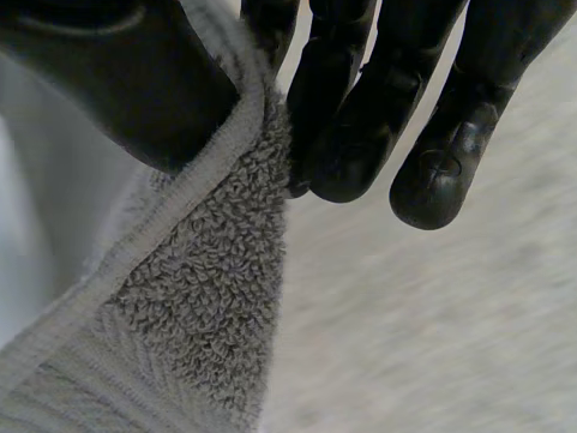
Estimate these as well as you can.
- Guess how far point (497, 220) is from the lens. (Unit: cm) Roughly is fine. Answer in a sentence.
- Point (497, 220) lies at roughly 54 centimetres from the camera.
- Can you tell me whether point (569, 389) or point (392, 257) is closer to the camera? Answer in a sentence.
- Comparing how far point (569, 389) and point (392, 257) are from the camera, the nearer is point (569, 389).
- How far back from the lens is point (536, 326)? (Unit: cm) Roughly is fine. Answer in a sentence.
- The distance between the lens and point (536, 326) is 51 centimetres.
